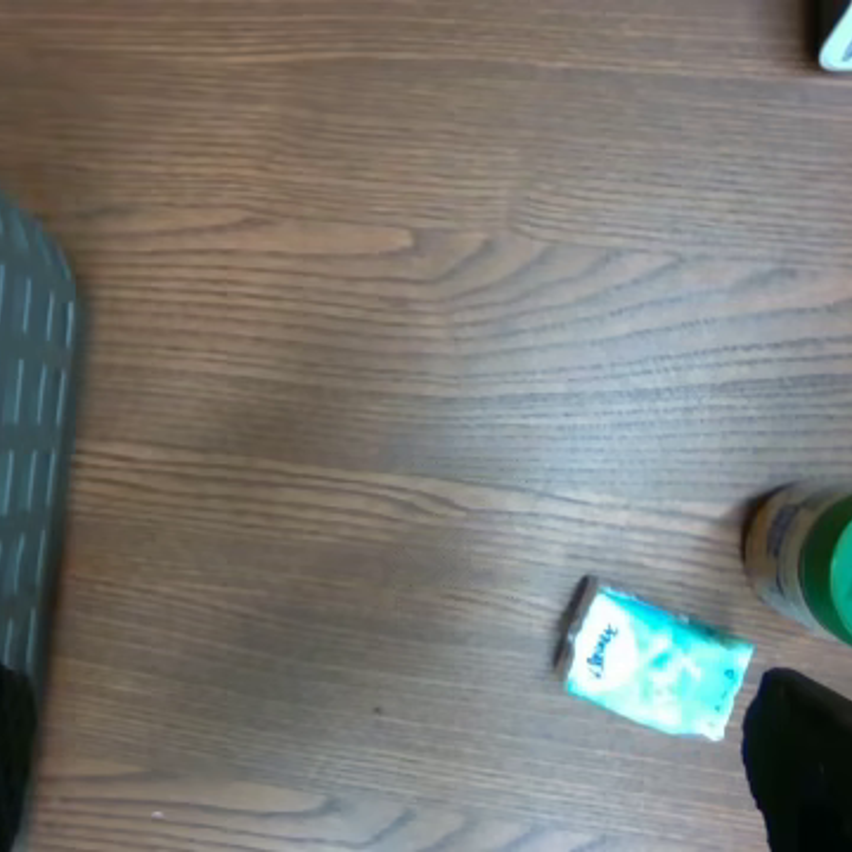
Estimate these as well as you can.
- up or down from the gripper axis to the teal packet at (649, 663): Down.
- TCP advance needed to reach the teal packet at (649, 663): 7.5 in.
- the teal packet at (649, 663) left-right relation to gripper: Right.
